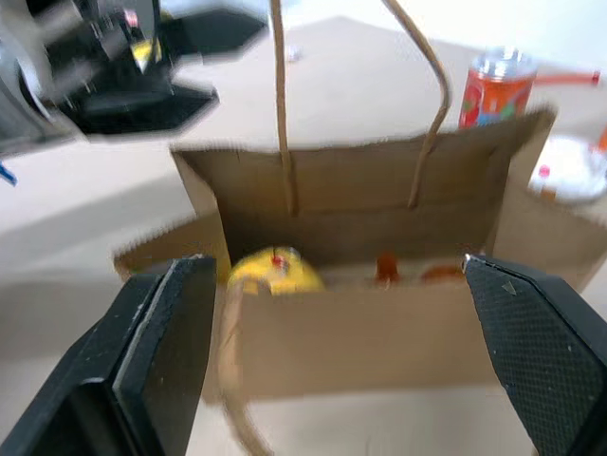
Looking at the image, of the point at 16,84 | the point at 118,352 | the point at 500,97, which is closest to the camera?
the point at 118,352

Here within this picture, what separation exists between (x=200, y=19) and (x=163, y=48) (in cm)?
2.7

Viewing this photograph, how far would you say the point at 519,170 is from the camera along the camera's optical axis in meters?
0.224

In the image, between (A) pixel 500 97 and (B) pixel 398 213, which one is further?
(A) pixel 500 97

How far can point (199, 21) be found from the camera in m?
0.214

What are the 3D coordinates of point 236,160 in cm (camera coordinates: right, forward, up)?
(-3.8, 23.2, 4.2)

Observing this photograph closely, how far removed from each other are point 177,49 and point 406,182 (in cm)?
16.2

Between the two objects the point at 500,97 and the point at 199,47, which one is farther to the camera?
the point at 500,97

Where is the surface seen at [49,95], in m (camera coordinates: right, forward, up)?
(-0.123, 0.184, 0.065)

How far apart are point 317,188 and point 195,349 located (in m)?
0.181

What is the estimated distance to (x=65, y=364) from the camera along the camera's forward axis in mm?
58

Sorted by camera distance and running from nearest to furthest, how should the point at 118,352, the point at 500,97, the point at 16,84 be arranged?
the point at 118,352, the point at 16,84, the point at 500,97

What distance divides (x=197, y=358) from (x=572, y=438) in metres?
0.070

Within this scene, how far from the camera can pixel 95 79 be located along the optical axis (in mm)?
192

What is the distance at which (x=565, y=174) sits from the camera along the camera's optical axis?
0.309 m

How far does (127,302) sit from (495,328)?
0.258ft

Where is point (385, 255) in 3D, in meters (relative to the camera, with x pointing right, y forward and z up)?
(0.065, 0.277, -0.020)

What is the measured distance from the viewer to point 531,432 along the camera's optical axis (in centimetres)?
7.2

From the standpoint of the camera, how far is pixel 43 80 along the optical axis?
181 mm

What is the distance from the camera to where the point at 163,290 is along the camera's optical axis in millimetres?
71

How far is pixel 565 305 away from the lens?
0.220ft

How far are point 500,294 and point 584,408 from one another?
27 millimetres

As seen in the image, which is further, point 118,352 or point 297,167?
point 297,167
